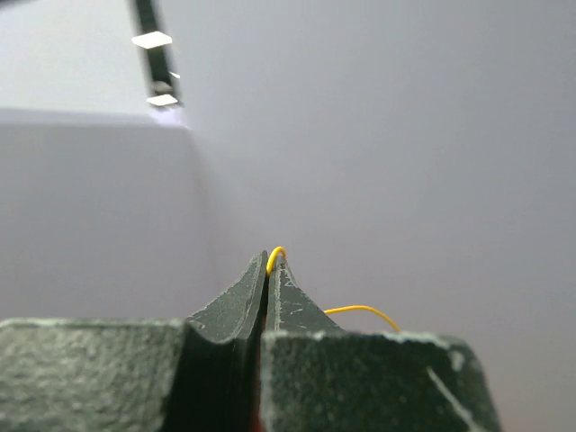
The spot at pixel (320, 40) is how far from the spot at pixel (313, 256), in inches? It comes to 14.5 inches.
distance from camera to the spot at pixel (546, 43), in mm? It's 476 millimetres away.
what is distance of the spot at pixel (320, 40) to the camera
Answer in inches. Close to 22.0 inches.
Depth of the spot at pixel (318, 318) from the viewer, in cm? Its depth is about 8.3 centimetres.
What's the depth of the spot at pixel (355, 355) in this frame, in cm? I'd estimate 3.2 centimetres.
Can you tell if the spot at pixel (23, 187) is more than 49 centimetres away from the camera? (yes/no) No.
